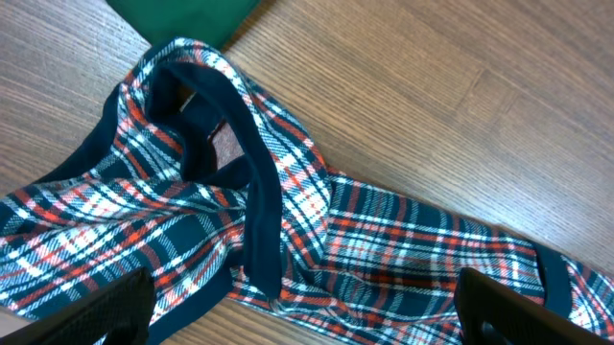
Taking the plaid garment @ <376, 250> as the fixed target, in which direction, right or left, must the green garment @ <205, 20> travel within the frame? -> right
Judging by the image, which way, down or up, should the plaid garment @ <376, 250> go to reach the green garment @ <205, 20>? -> up
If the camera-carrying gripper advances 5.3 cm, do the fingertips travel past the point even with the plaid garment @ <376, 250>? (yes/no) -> No.
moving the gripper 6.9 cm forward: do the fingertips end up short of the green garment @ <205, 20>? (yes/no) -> Yes.
